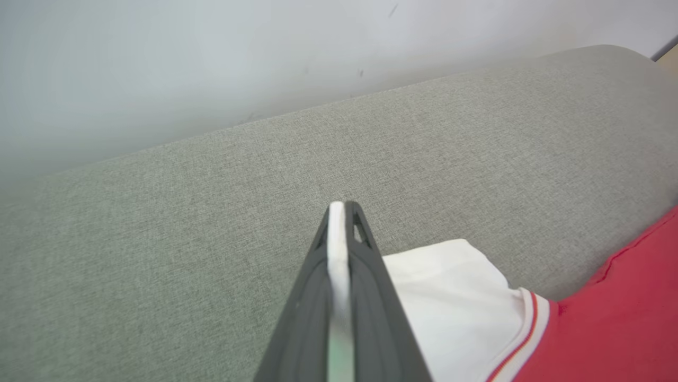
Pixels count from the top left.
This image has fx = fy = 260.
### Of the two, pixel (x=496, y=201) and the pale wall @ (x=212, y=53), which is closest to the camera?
pixel (x=496, y=201)

